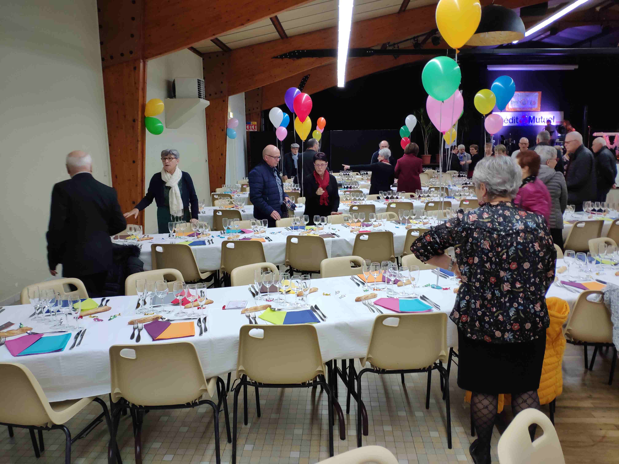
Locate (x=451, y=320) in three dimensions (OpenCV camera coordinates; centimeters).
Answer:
(72, 45, 230)

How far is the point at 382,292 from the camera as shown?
305cm

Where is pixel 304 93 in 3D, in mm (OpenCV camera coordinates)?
(-96, -2496, 8180)

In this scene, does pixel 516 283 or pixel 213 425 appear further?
pixel 213 425

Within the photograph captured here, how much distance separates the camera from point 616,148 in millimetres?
13617

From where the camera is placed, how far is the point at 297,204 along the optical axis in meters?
7.78

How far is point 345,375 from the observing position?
309 centimetres

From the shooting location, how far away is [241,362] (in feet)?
8.12

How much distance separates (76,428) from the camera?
2906mm

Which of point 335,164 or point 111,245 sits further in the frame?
point 335,164

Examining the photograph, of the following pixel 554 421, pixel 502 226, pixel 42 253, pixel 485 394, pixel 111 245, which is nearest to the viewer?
pixel 502 226

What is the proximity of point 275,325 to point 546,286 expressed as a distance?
1.33m

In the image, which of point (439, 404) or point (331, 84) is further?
point (331, 84)

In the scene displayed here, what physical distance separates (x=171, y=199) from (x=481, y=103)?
263 inches

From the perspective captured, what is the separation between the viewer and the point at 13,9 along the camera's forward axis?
502 centimetres

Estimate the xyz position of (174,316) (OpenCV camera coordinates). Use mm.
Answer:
(-811, 507, 2717)

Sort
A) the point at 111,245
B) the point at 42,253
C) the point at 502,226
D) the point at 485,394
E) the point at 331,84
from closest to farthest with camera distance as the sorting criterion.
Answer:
the point at 502,226 < the point at 485,394 < the point at 111,245 < the point at 42,253 < the point at 331,84

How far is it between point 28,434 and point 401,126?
17509 millimetres

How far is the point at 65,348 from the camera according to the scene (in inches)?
92.2

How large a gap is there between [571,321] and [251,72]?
991 centimetres

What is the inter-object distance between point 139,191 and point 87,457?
185 inches

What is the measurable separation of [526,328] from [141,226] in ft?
20.2

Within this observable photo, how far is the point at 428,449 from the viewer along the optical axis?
104 inches
